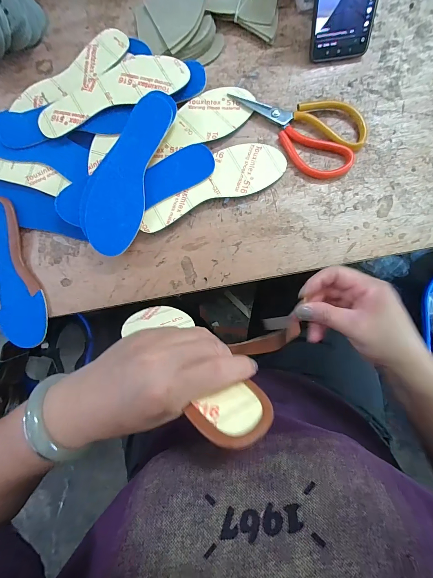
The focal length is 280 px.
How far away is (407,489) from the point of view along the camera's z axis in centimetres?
18.6

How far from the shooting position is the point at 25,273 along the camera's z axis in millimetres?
395

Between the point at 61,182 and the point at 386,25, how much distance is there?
1.679 ft

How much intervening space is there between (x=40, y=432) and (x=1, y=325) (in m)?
0.25

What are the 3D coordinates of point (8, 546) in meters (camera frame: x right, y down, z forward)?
(-0.163, 0.202, 0.219)

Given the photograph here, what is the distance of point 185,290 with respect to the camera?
374mm

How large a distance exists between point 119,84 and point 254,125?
0.634ft

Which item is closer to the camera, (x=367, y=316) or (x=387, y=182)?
(x=367, y=316)

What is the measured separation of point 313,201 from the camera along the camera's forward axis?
1.225 feet

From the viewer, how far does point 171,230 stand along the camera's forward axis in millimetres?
387

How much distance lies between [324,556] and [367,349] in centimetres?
16.2

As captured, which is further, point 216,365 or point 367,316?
point 367,316

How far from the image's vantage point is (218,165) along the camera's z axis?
0.38 metres

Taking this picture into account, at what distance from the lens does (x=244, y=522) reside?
0.18m

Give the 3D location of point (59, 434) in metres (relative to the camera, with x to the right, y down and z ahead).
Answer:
(-0.118, 0.109, 0.209)

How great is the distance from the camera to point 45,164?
1.280 ft

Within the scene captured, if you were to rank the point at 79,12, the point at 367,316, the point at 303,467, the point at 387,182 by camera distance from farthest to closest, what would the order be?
the point at 79,12
the point at 387,182
the point at 367,316
the point at 303,467

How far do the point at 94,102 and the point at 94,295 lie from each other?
0.26 metres

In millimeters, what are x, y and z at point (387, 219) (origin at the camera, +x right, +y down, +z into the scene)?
(222, -90, 361)

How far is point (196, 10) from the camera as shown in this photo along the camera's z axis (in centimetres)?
39.4

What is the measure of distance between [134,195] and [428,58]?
1.462ft

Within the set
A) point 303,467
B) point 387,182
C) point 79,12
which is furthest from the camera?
point 79,12

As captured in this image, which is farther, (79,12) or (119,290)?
(79,12)
